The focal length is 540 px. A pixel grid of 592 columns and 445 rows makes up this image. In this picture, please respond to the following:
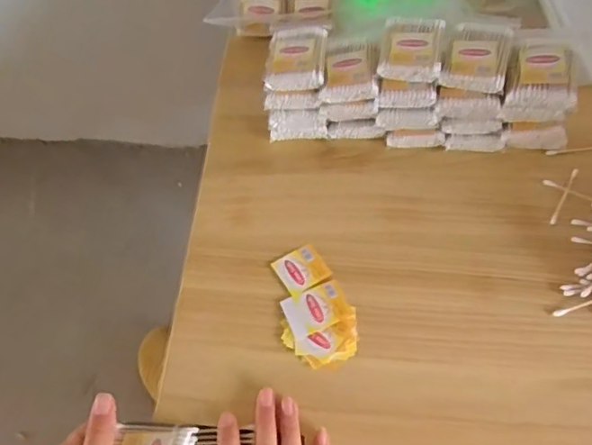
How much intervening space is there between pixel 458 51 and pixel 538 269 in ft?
0.70

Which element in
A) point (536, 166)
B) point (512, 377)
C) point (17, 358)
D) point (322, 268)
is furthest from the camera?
point (17, 358)

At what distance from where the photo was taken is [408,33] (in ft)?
1.73

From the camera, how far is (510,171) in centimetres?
53.3

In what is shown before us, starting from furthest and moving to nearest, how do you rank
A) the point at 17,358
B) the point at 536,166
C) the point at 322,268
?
the point at 17,358
the point at 536,166
the point at 322,268

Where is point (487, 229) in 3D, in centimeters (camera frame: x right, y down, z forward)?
(17.7, 0.6, 49.8)

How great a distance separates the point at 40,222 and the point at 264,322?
0.83 metres

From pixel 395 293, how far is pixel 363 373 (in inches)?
3.04

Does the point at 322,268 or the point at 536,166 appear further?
the point at 536,166

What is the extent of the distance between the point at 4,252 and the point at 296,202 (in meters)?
0.83

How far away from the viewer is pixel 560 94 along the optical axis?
47.5cm

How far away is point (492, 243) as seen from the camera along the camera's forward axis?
1.611 ft

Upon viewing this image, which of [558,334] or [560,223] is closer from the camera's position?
[558,334]

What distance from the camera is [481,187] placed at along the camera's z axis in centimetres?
52.4

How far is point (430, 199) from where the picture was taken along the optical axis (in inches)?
20.37

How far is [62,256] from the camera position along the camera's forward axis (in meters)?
1.05

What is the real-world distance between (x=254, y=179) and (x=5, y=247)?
79.9cm

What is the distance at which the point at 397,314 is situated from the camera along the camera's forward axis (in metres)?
0.46

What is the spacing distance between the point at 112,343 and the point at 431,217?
689mm

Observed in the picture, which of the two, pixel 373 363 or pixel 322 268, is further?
pixel 322 268

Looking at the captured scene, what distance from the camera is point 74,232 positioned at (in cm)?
107.0

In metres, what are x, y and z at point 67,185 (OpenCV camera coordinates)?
(-0.481, -0.079, 1.135)

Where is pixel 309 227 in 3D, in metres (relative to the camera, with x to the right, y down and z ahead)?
(0.012, 0.005, 0.512)
